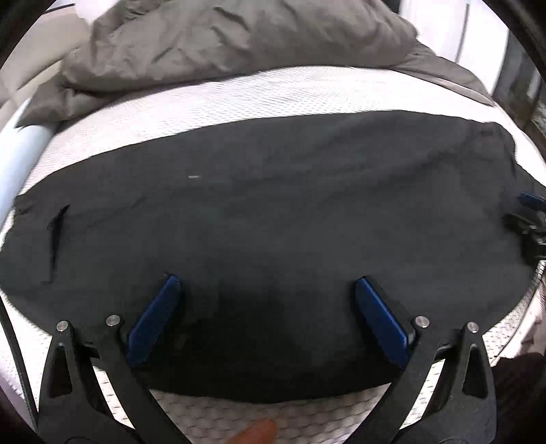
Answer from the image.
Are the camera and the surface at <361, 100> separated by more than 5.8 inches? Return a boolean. true
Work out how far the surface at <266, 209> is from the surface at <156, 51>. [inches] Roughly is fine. 19 inches
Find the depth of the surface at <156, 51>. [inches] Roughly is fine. 12 inches
